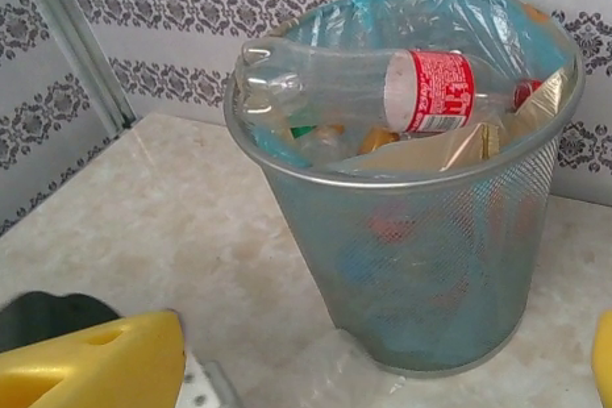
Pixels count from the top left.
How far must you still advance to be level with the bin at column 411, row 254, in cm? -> 21.3
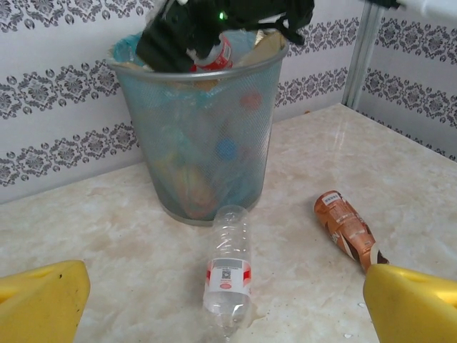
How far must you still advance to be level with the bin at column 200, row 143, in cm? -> 27.9
